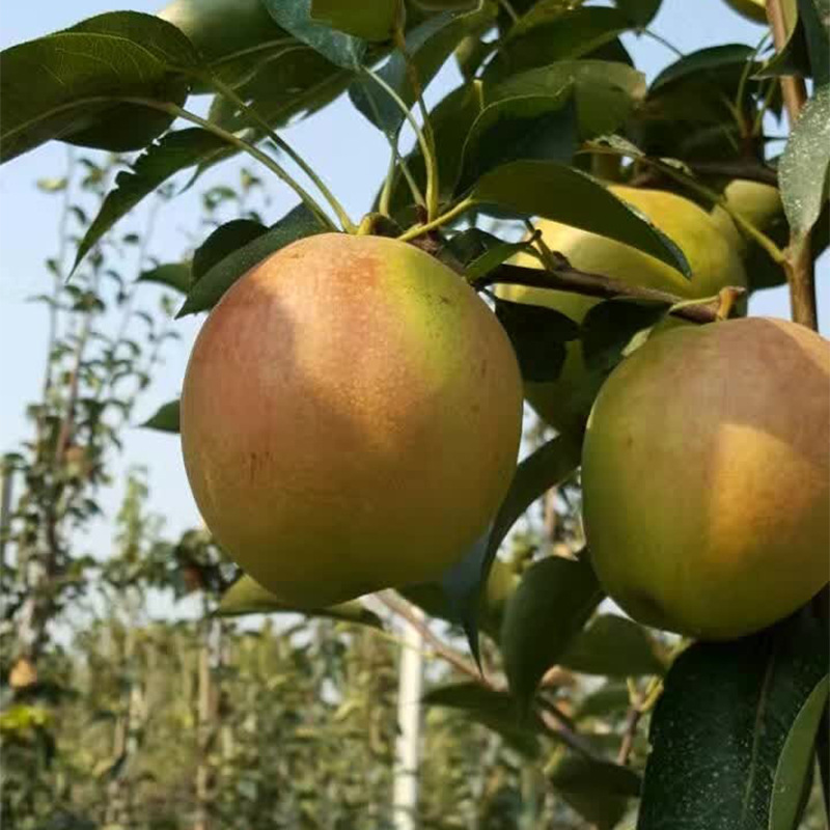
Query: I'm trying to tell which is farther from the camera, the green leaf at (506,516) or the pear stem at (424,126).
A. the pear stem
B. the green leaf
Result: B
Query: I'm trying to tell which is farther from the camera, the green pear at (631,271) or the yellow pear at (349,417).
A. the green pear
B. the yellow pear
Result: A
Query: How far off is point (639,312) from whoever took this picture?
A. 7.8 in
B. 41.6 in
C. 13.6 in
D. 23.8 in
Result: D
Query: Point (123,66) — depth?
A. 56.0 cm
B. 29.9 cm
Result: A
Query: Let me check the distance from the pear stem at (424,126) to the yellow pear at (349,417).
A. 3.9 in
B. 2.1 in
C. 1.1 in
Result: A
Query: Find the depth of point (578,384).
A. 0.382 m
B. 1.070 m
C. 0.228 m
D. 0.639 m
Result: D
